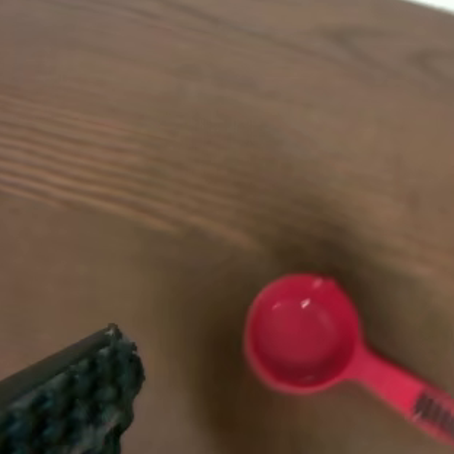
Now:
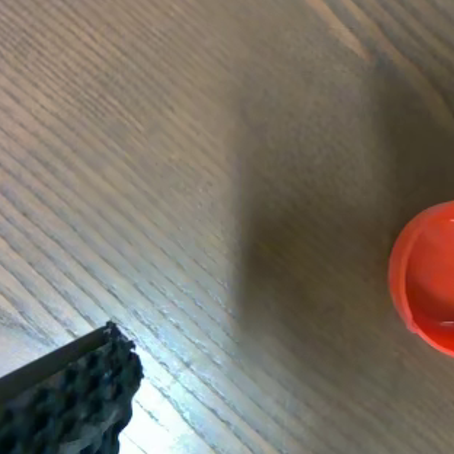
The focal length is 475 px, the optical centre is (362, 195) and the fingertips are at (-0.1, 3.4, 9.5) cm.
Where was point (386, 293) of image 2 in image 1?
[254, 379]
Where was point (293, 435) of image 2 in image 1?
out of view
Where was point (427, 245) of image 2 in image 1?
[267, 329]
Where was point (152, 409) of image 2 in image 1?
out of view
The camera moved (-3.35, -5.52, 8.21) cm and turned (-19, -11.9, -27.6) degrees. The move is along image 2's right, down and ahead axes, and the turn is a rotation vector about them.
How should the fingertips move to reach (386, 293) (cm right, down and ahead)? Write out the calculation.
Same point in image 1: (254, 379)
Lens distortion: small
Corrected for the turn = (254, 379) rotated by (19, 11.9, 27.6) degrees = (324, 174)
Parallax in y = 174 - 293 = -119 px
Pixels from centre = 174 - 195 = -21 px
Depth = (focal length × move down - pixels from centre × move ahead) / parallax = (475 × (-5.52) - (-21) × 8.21) / (-119) = (-2622 - (-172.41)) / (-119) = -2449.59 / (-119) = 20.6 cm
Right of the camera = (x - centre x) × depth / focal length = (386 - 362) × 20.6 / 475 = 1.0 cm
Down from the camera = (y - centre y) × depth / focal length = (293 - 195) × 20.6 / 475 = 4.3 cm
Offset = (right, down, depth) - fingertips = (1.0, 4.3, 20.6) - (-0.1, 3.4, 9.5) = (1.1, 0.9, 11.1) cm
If I closed now, would that point be between the fingertips? no
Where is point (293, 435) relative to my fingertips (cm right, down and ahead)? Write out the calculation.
Same point in image 1: out of view, so can't triangulate
Depth ≈ 19.6 cm
Right of the camera = (x - centre x) × depth / focal length = (293 - 362) × 19.6 / 475 = -2.8 cm
Down from the camera = (y - centre y) × depth / focal length = (435 - 195) × 19.6 / 475 = 9.9 cm
Offset = (right, down, depth) - fingertips = (-2.8, 9.9, 19.6) - (-0.1, 3.4, 9.5) = (-2.7, 6.5, 10.1) cm
If I closed now, would that point be between the fingertips? no
